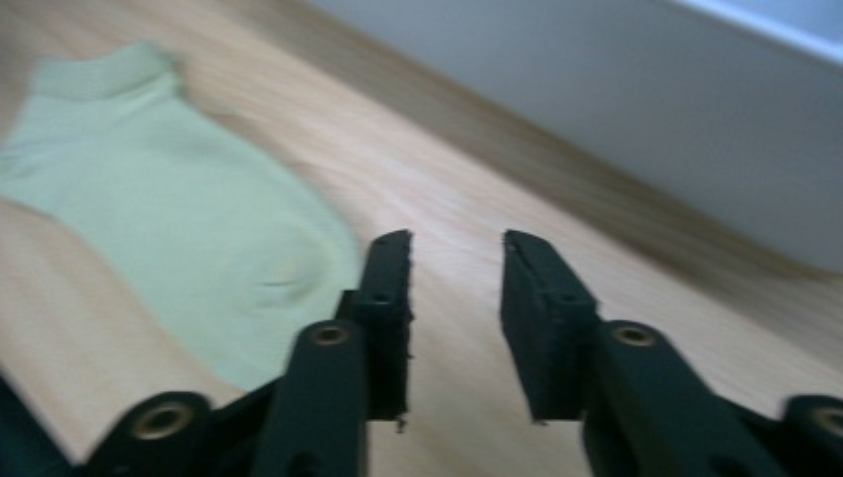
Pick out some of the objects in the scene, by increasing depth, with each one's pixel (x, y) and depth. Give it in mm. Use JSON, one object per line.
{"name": "white plastic box", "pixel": [732, 110], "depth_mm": 97}
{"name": "light green sock", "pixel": [227, 249], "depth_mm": 172}

